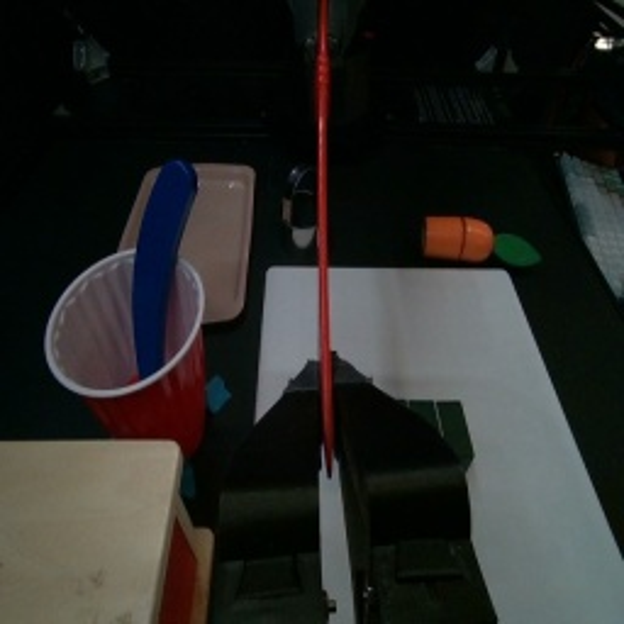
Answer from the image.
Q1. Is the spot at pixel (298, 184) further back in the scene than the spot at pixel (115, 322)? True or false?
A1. true

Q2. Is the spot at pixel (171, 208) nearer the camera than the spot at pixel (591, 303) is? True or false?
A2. true

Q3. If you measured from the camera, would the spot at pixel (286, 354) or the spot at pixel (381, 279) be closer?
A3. spot at pixel (286, 354)

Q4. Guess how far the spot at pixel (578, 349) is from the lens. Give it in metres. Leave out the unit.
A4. 0.359

